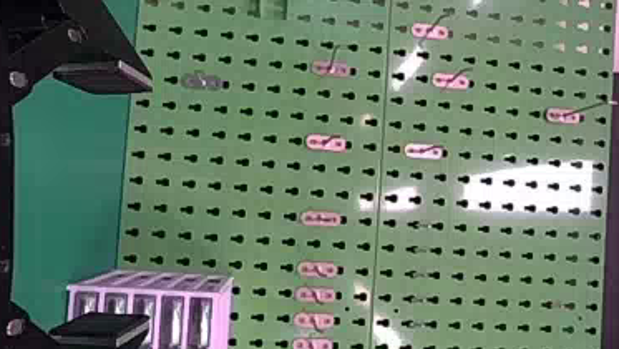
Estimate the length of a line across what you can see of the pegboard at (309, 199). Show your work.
Actual span: about 96.6 cm
Endpoints: (125, 199), (604, 199)
Apparent span = 604 - 125 = 479 px
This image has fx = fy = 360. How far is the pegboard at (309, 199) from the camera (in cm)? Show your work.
Depth = focal length * actual span / apparent span = 360 * 96.6 / 479 = 72.6 cm
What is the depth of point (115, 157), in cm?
63.6
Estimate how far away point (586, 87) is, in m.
0.747
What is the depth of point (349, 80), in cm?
70.9
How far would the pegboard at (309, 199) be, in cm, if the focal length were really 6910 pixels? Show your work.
Depth = focal length * actual span / apparent span = 6910 * 96.6 / 479 = 1393.5 cm
